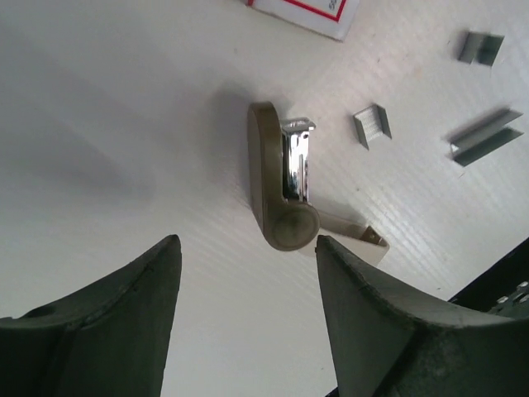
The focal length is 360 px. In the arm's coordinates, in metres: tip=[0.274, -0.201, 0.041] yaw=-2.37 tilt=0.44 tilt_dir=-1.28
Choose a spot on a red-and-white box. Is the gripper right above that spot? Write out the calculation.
Red-and-white box: pixel (324, 16)
Spot straight below the gripper: (235, 205)
Gap right in the picture ≈ 0.033 m
Gap up in the picture ≈ 0.084 m
Picture right, in the arm's axes = (cos(yaw), sin(yaw)) = (cos(-2.37), sin(-2.37)) = (-0.717, -0.697)
Picture up, in the arm's axes = (-sin(yaw), cos(yaw)) = (0.697, -0.717)
Move = gap right × picture right + gap up × picture up = 0.033 × (-0.717, -0.697) + 0.084 × (0.697, -0.717) = (0.035, -0.083) m
Target = tip + move = (0.274, -0.201) + (0.035, -0.083) = (0.309, -0.284) m
Length of the move = √(0.035² + (-0.083)²) = 0.090 m
Lined up (within 0.02 m)? 0.090 ≥ 0.02, so no
